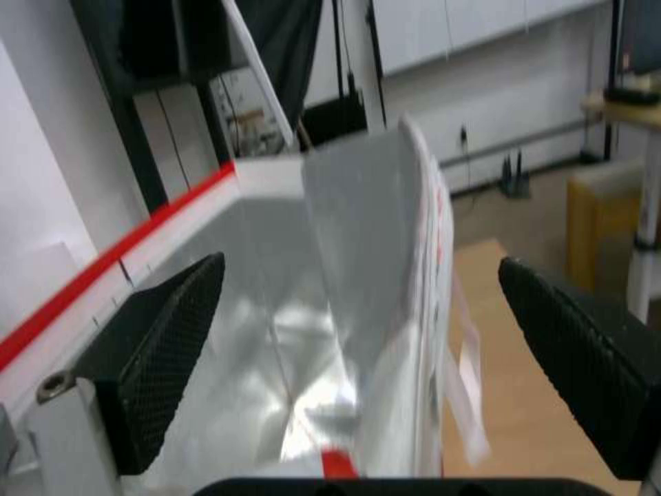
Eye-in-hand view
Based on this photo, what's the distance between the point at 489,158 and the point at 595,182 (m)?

I'd say 1.27 metres.

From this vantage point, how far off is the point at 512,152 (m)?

The camera is 2.61 metres from the point at 512,152.

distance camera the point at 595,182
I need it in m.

Looks like 1.42 metres.

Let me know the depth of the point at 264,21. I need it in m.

Around 1.06 metres.

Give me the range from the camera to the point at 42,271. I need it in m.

That's 0.70 metres.

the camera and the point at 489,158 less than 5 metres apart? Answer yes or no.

Yes

